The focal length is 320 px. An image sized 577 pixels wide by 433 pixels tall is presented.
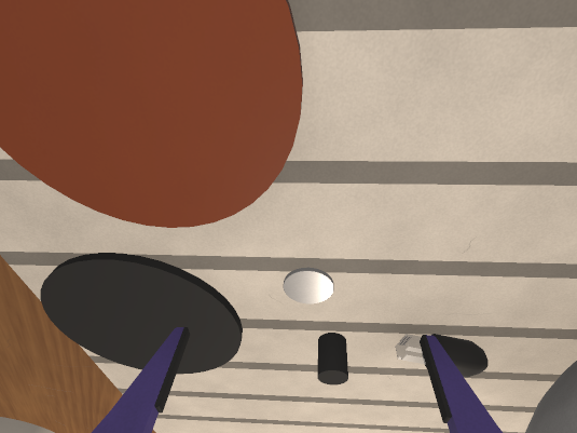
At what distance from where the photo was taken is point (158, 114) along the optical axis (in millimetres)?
91

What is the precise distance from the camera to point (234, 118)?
8.9 centimetres

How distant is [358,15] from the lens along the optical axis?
0.248 feet

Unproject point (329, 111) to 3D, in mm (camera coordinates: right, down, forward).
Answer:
(12, -29, 89)

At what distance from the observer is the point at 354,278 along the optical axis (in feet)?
0.42

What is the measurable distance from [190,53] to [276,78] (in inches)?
0.85

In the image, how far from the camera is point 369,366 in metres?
0.17

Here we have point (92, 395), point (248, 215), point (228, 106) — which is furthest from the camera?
point (92, 395)

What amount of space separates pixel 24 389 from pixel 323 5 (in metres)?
0.30

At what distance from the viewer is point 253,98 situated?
85mm

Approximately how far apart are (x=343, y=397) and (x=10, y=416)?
276 mm

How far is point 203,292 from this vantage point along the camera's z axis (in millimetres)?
136

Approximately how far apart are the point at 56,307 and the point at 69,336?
0.03m

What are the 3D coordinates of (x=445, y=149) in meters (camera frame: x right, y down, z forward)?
(0.047, -0.020, 0.093)

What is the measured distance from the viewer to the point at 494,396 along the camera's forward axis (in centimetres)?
18.1

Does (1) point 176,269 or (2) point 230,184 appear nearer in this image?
(2) point 230,184
